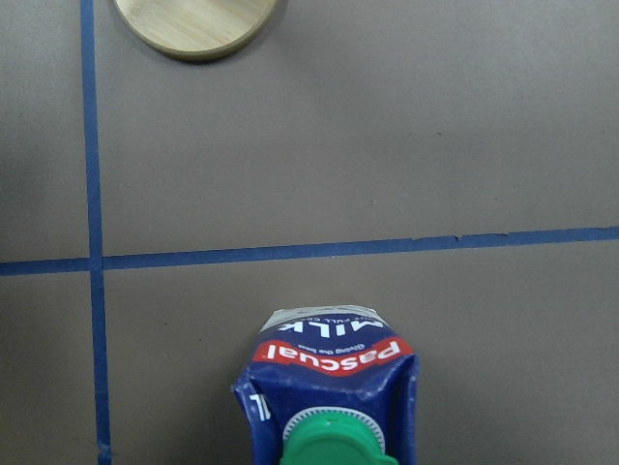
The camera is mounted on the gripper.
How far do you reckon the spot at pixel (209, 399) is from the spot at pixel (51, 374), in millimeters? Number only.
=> 118
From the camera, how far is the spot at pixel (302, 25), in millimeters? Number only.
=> 341
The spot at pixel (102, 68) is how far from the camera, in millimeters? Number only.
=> 341
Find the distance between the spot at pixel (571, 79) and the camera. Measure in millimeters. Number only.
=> 337
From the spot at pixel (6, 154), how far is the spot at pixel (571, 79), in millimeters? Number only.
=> 429
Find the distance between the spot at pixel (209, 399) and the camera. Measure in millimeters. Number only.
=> 329
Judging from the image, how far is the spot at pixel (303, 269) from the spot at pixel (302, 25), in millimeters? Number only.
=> 184
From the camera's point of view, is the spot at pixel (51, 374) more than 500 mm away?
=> No.
